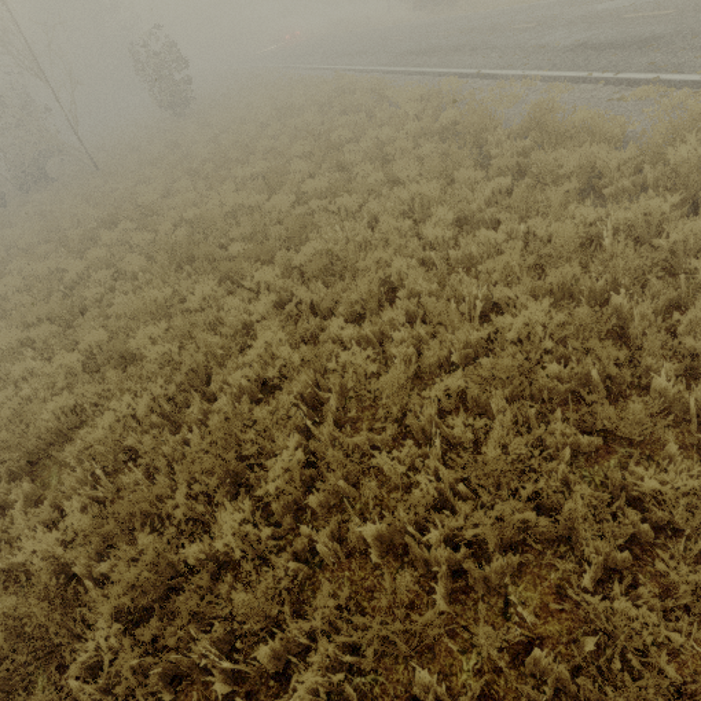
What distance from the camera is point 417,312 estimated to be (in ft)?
19.0

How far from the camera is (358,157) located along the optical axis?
10.6 meters

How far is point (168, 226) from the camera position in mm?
10440

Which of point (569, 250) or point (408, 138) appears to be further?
point (408, 138)

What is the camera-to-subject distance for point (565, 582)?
10.9ft

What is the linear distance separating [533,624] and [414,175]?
7.96 meters

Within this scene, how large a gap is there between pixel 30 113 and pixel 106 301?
78.3ft

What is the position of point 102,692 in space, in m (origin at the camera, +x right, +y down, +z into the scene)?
(-1.94, 2.65, 3.35)

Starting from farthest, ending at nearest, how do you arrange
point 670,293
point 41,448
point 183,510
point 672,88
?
point 672,88, point 41,448, point 670,293, point 183,510

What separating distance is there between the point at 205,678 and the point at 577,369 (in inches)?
156

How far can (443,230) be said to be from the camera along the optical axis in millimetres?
6878

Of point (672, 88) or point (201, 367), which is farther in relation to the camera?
point (672, 88)

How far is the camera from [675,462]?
3625 millimetres

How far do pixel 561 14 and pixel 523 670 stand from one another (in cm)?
1952

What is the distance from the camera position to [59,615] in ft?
12.1

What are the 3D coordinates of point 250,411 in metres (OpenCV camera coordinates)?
(-1.25, 0.75, 5.35)

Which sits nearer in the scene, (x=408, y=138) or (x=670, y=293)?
(x=670, y=293)

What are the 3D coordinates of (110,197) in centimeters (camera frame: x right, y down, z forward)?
(-867, -553, 1509)

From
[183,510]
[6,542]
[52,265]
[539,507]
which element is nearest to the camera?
[539,507]

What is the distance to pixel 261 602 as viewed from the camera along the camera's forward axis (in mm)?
3344

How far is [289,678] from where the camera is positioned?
3271 mm

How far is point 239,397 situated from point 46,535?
7.99 feet
